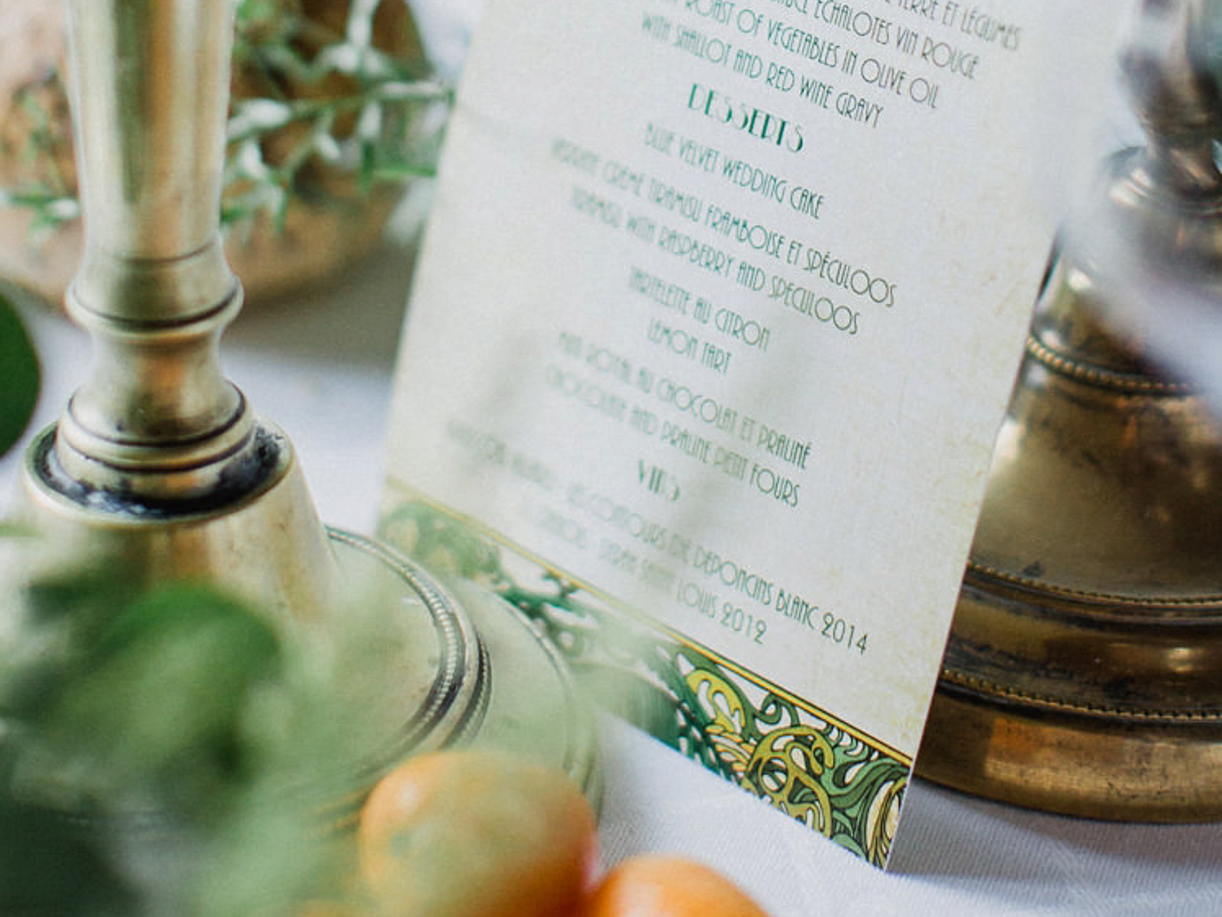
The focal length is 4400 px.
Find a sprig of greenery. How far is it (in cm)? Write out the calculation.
Pixel: (285, 110)
Edges: (8, 187), (438, 76)
Apparent size = √((438 - 8)² + (187 - 76)²) = 444 px
Physical size ≈ 7.0 cm
Depth = focal length · physical size / apparent size = 4400 · 7.0 / 444 = 69.4 cm
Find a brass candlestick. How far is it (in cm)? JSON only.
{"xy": [1113, 448], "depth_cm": 61.0}
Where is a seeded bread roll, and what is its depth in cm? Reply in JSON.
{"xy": [30, 139], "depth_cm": 68.9}
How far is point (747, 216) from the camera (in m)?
0.600
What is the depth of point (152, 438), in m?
0.568
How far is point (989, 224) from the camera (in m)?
0.576
